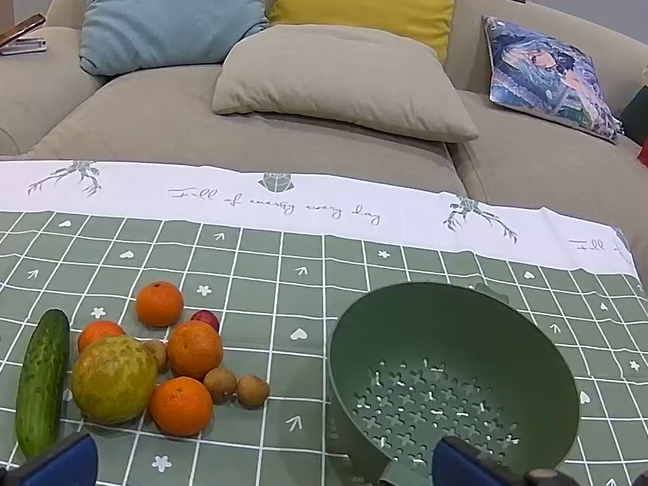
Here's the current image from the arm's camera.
The horizontal direction the green colander bowl at <426, 362> must move in the image to reach the cucumber is left.
the location of the cucumber at <48, 346> relative to the big yellow-green fruit at <114, 372>, in camera left/right, up/down, forward/back: 7.1 centimetres to the left, 1.5 centimetres up and 4.3 centimetres forward
